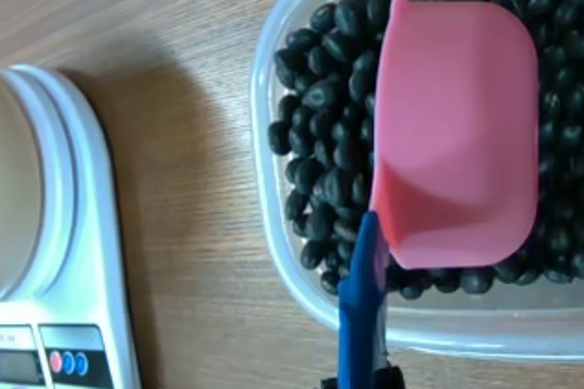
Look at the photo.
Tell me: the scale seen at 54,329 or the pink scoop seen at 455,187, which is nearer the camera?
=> The pink scoop.
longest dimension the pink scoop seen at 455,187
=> About 6.4 cm.
